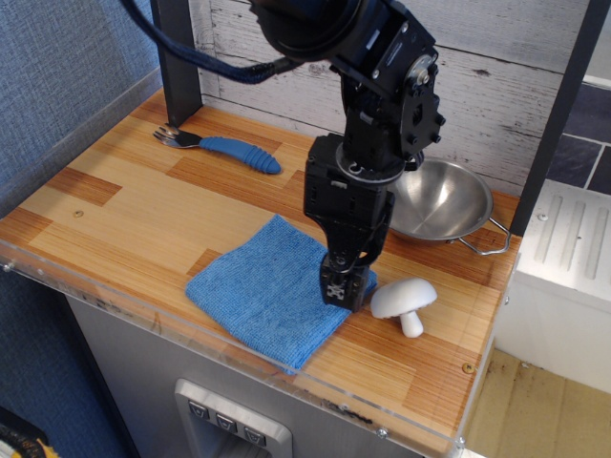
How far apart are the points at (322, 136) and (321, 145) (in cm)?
0.8
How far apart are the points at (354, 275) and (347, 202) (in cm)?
4.4
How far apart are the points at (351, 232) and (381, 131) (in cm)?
7.5
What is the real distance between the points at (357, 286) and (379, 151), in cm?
9.0
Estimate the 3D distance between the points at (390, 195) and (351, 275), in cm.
7.7
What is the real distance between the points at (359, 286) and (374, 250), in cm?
7.7
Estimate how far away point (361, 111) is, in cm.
30.8
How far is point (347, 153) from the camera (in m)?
0.33
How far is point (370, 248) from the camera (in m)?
0.43
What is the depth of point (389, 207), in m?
0.40
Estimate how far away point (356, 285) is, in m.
0.36
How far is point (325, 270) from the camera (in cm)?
35.9
